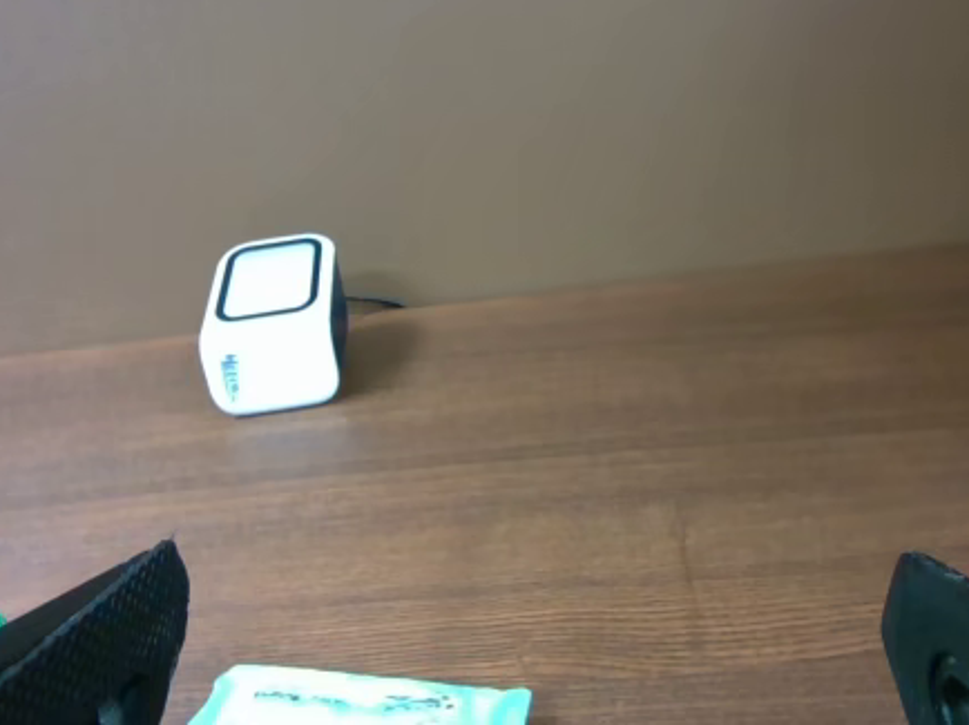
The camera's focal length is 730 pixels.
Prompt: Find the gripper displacement, left-right and up-down in the camera view, that aligns it with the teal packet at x=282, y=692. Use centimetres. Answer in a sentence.
Response: Before approaching the teal packet at x=282, y=692, the arm must first move 9.5 cm left and 16.6 cm down.

Prompt: Looking at the image, how far left or right of the fingertips is the white barcode scanner? Use centimetres. Answer in a sentence.
Response: The side-to-side move that centers the gripper on the white barcode scanner is 17.9 cm left.

Prompt: How far forward until the jaws are level with the teal packet at x=282, y=692? Use centimetres. Answer in a sentence.
Response: The fingertips would come level with the teal packet at x=282, y=692 after a forward move of 11.3 cm.

Prompt: How far is the white barcode scanner in front of your fingers, counting only the gripper's forward direction? Use centimetres. Answer in a sentence.
Response: The forward offset of the white barcode scanner from the gripper's fingertips along the tool axis is 38.0 cm.

